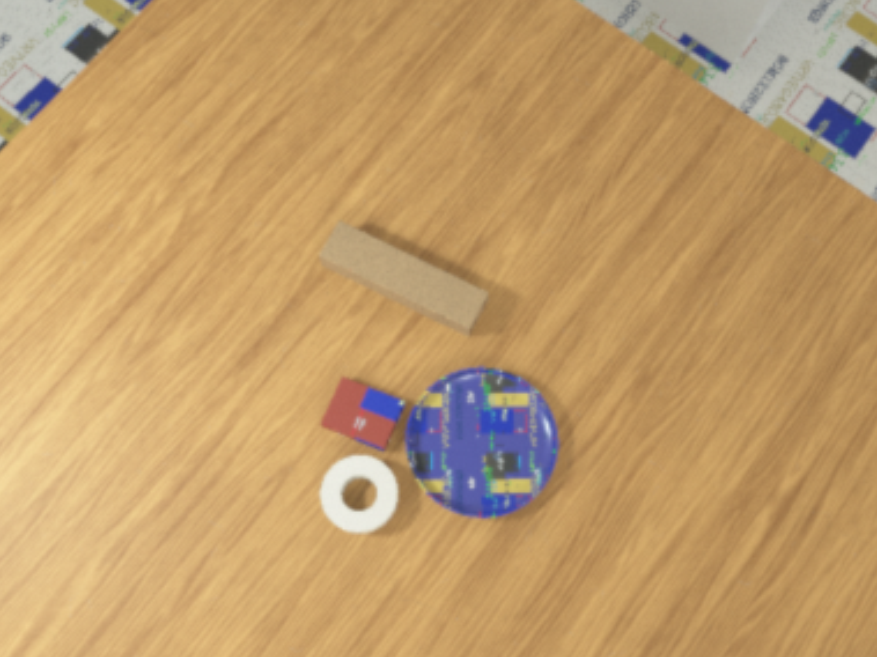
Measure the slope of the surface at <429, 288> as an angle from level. 0°
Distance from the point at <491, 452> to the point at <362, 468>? 117 millimeters
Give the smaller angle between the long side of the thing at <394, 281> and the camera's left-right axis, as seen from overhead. 27°
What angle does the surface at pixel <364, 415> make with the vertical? 90°
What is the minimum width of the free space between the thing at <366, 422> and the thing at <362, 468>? 11 millimeters
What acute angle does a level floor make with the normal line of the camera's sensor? 72°
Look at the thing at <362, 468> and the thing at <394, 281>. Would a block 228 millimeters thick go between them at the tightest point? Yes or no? no
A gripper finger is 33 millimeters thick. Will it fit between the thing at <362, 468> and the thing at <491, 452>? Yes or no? no
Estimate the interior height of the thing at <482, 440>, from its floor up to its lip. 9 millimeters
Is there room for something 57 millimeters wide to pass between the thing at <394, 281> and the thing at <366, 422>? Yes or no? yes
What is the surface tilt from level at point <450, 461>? 0°
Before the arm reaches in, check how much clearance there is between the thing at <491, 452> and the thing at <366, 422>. 9 millimeters
